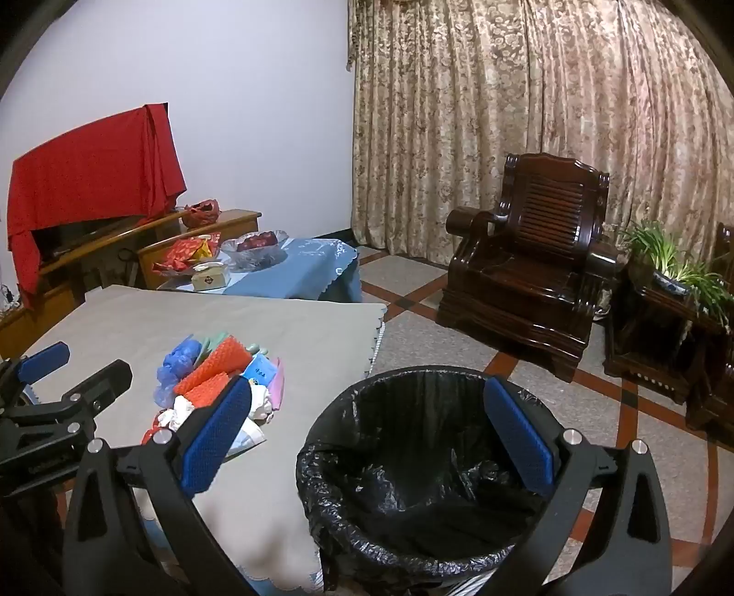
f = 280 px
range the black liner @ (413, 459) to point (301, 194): 7.5 ft
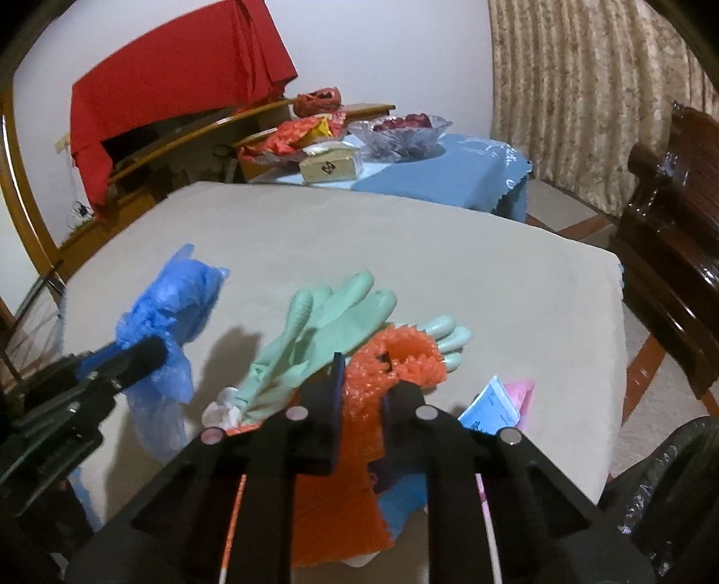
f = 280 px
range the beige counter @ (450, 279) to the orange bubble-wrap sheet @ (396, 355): 0.6 ft
